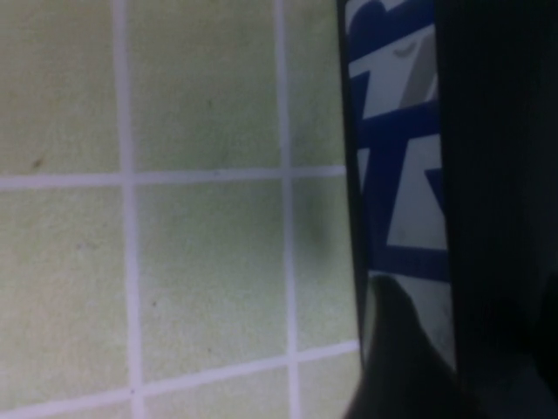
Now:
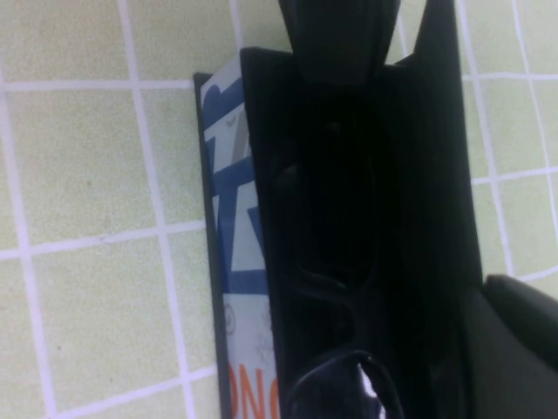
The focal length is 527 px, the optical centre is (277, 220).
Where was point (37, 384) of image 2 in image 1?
[125, 344]
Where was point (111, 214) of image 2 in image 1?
[230, 145]
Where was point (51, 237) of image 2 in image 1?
[158, 165]
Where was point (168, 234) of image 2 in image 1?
[293, 178]
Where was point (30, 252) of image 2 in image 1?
[134, 180]
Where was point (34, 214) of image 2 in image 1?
[141, 132]
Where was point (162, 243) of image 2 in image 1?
[285, 189]
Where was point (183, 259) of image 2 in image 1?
[306, 213]
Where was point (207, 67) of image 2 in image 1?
out of view
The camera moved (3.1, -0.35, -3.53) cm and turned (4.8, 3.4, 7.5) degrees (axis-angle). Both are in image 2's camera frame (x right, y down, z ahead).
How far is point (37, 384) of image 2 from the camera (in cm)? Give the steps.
In image 1: (125, 344)
Lens distortion: small
With the camera's turn undone = (125, 344) rotated by (-4.8, -3.4, -7.5) degrees = (108, 416)
Parallax in x = 108 - 37 = 71 px
Pixels from centre = 108 - 277 = -169 px
Depth = (focal length * move right - pixels from centre * move ahead) / parallax = (527 * 3.1 - (-169) * (-3.53)) / 71 = (1633.7 - 596.57) / 71 = 1037.13 / 71 = 14.6 cm
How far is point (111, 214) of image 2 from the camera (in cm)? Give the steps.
In image 1: (230, 145)
Lens distortion: small
With the camera's turn undone = (230, 145) rotated by (-4.8, -3.4, -7.5) degrees = (192, 198)
Parallax in x = 192 - 111 = 81 px
Pixels from centre = 192 - 277 = -85 px
Depth = (focal length * move right - pixels from centre * move ahead) / parallax = (527 * 3.1 - (-85) * (-3.53)) / 81 = (1633.7 - 300.05) / 81 = 1333.65 / 81 = 16.5 cm
